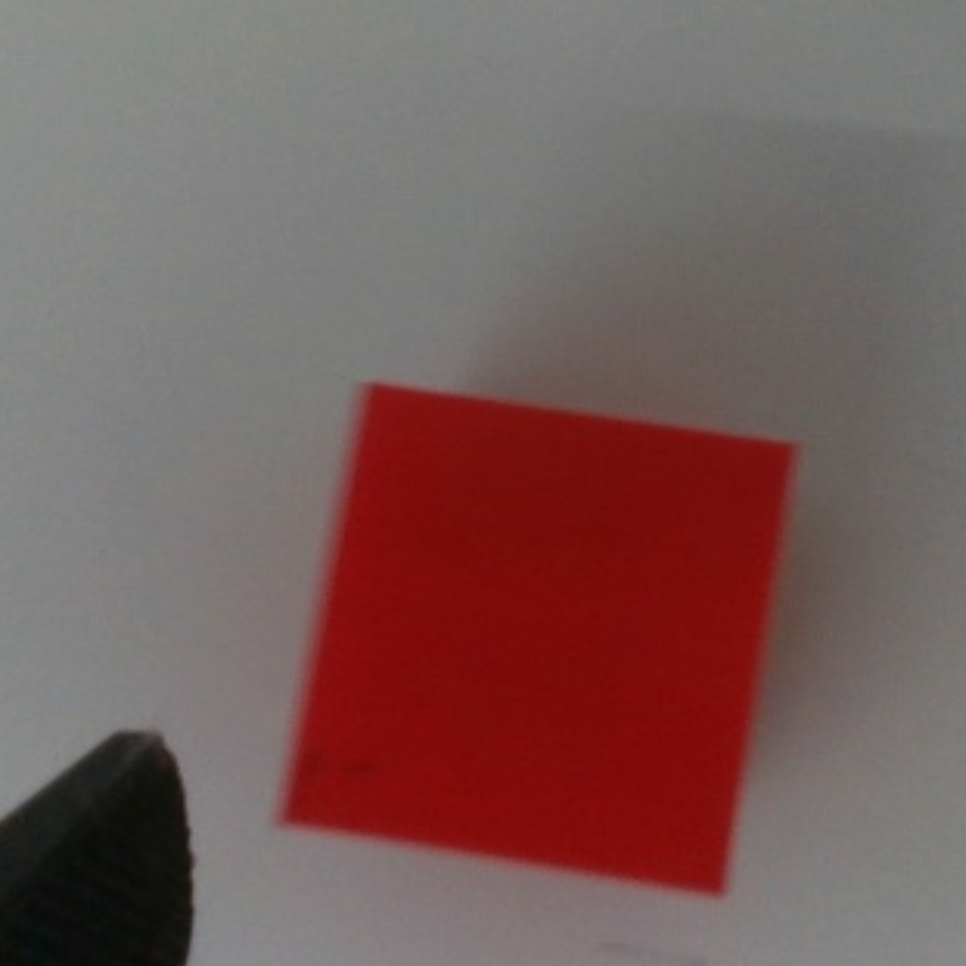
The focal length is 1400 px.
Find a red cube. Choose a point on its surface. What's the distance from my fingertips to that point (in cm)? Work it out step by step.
Where the fingertips would meet: at (600, 847), depth ≈ 11.9 cm
Red cube: at (538, 653), depth ≈ 16.1 cm
Ahead = object depth - fingertip depth = 16.1 - 11.9 = 4.2 cm
Right of the fingertips ≈ -0.4 cm
Down from the fingertips ≈ -1.1 cm
Straight-line distance = √(ahead² + right² + down²) = √(4.2² + (-0.4)² + (-1.1)²) = 4.4 cm
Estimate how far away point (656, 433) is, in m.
0.16
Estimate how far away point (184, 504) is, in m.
0.21
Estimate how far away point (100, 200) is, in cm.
21.5
